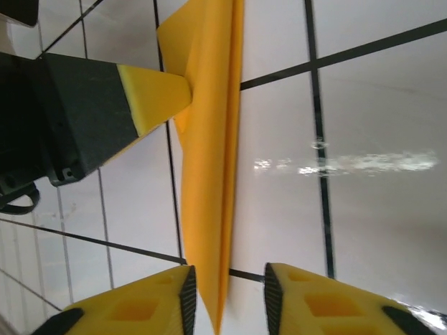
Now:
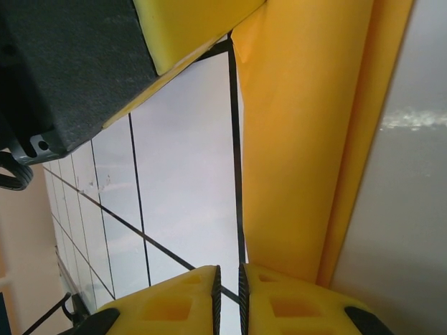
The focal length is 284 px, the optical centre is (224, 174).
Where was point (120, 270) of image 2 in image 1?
[82, 286]
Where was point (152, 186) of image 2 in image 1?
[115, 202]
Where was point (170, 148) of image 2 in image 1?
[129, 172]
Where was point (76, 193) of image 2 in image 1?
[33, 230]
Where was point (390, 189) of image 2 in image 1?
[235, 173]
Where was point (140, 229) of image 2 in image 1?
[103, 240]
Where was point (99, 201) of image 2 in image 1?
[61, 230]
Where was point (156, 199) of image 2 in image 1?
[118, 211]
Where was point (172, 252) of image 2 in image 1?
[131, 247]
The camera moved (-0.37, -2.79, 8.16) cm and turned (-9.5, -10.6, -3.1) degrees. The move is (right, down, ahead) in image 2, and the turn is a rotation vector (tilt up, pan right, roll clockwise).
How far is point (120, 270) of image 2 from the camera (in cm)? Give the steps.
In image 1: (82, 286)
Lens distortion: small
With the camera's turn undone = (82, 286) rotated by (9.5, 10.6, 3.1) degrees = (144, 223)
Parallax in y = 223 − 270 = -47 px
Pixels from centre = 223 − 174 = 49 px
Depth = (focal length × move down − pixels from centre × move ahead) / parallax = (284 × (-2.79) − 49 × 8.16) / (-47) = (-792.36 − 399.84) / (-47) = -1192.2 / (-47) = 25.4 cm
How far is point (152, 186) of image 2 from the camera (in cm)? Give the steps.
In image 1: (115, 202)
Lens distortion: small
With the camera's turn undone = (115, 202) rotated by (9.5, 10.6, 3.1) degrees = (172, 150)
Parallax in y = 150 − 186 = -36 px
Pixels from centre = 150 − 174 = -24 px
Depth = (focal length × move down − pixels from centre × move ahead) / parallax = (284 × (-2.79) − (-24) × 8.16) / (-36) = (-792.36 − (-195.84)) / (-36) = -596.52 / (-36) = 16.6 cm
